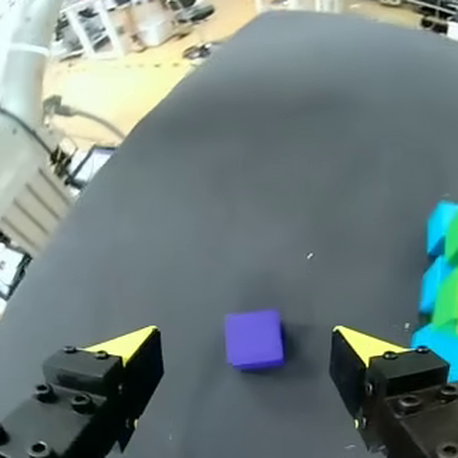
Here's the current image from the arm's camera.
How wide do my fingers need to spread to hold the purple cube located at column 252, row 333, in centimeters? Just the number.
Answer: 3.0
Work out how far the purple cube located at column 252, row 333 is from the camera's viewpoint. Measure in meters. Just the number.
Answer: 0.158
